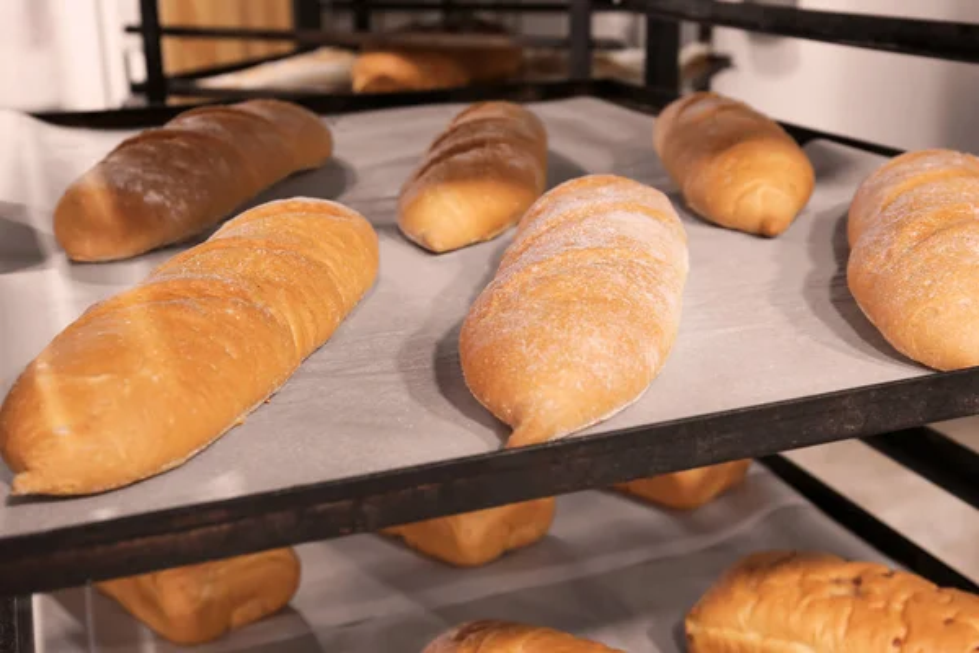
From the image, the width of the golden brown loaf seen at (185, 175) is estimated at 8.5 cm.
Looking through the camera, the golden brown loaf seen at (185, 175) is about 128.7 cm away.
